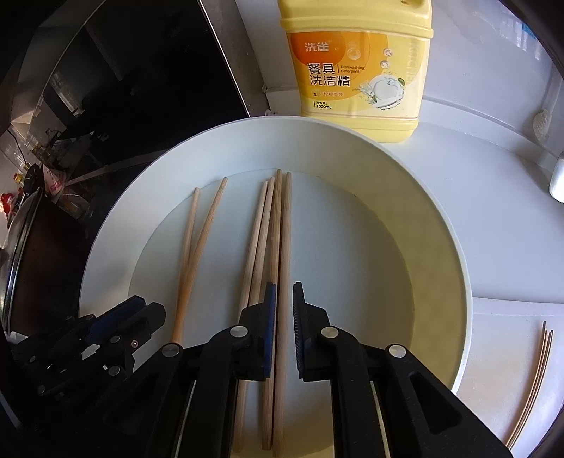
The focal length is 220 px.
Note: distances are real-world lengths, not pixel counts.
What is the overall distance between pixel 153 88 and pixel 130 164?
213 millimetres

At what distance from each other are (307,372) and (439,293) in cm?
9.0

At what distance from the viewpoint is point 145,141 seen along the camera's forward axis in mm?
291

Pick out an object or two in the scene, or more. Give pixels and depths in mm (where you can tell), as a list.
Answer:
- metal-rimmed lid (19,246)
- white countertop (459,197): 174 mm
- yellow dish-detergent bottle (360,70): 141 mm

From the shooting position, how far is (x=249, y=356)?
70 millimetres

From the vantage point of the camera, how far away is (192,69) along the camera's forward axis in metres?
0.170

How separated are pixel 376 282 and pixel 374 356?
0.275 feet

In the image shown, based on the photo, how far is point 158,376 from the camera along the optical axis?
52 millimetres

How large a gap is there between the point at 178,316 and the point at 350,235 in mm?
156

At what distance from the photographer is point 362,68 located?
138 millimetres

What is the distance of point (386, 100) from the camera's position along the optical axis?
16.4 cm

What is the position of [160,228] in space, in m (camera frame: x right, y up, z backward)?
(-0.133, 0.013, -0.207)

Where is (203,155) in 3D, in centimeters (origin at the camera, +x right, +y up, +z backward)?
(-7.6, 8.1, -18.5)

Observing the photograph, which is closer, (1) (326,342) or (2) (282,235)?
(1) (326,342)

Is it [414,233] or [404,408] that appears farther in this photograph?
[414,233]

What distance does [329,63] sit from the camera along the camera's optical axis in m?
0.142

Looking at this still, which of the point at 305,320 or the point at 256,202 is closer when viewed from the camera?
the point at 305,320

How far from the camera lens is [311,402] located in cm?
11.7
